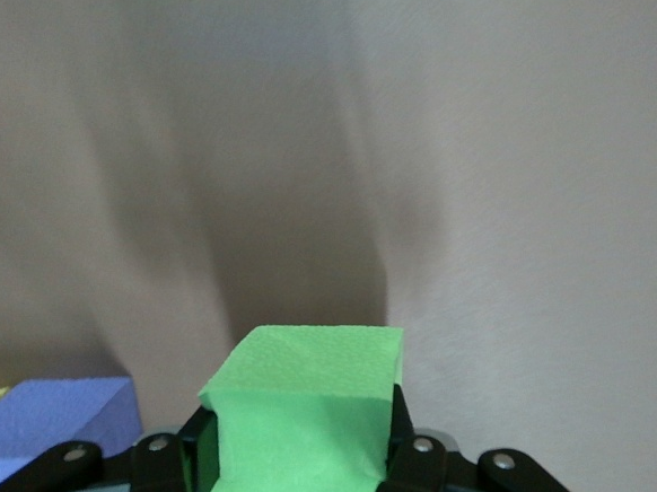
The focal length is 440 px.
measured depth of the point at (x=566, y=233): 7 in
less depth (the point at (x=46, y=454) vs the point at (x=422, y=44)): The point at (x=46, y=454)
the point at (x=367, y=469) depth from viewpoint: 5 in
